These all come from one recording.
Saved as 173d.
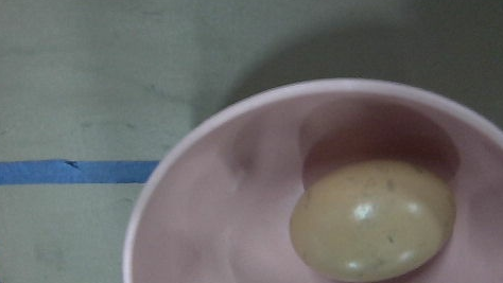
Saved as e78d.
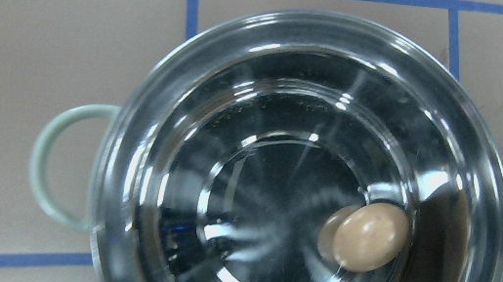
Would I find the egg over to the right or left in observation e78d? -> Right.
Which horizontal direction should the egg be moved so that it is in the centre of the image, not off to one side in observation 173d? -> Left.
